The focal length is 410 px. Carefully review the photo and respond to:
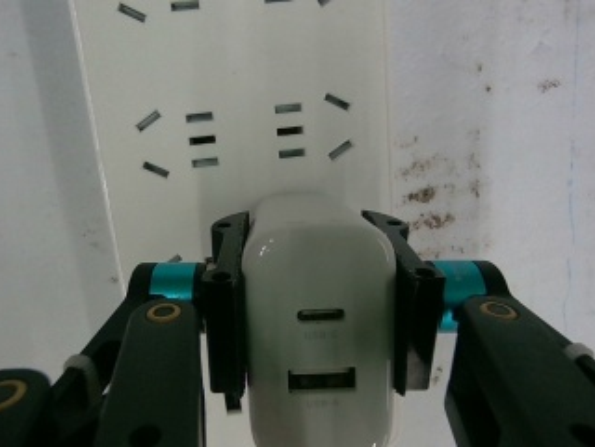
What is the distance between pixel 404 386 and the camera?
0.083 meters

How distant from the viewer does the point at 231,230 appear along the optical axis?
99 millimetres

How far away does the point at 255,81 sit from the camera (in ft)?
0.364

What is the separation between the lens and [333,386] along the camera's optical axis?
0.083 meters

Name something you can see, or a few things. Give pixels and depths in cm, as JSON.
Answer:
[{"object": "glossy white rounded charger block", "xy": [318, 315], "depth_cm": 8.0}]

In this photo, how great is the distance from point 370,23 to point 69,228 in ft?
0.391

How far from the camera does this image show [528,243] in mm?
167

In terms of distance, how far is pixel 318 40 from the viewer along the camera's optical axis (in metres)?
0.111

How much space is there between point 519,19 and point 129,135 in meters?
0.139

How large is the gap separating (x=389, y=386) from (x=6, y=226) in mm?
136

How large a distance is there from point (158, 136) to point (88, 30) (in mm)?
32

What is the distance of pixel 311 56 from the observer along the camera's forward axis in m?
0.112

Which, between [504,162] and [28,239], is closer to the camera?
[28,239]

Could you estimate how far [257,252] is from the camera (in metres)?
0.077

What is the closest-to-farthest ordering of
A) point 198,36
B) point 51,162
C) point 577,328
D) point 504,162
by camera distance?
point 198,36 → point 51,162 → point 504,162 → point 577,328

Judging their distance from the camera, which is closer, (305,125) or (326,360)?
(326,360)

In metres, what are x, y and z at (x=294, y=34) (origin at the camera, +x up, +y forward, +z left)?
(0.051, 0.110, 0.001)

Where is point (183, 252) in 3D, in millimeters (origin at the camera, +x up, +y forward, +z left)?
(-9, 118, 34)
